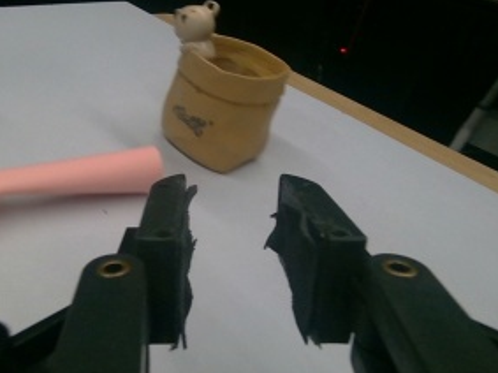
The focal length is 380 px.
### Which horizontal direction in the image must a gripper holding the tan cup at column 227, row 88 go to deliver it to the pink handle, right or left?
left

### If this photo were cropped to just its right half, would most of the pink handle survive the crop?
no

### In pixel coordinates where y counts downward from the top row, which of the pink handle or the tan cup has the larger y value?
the pink handle

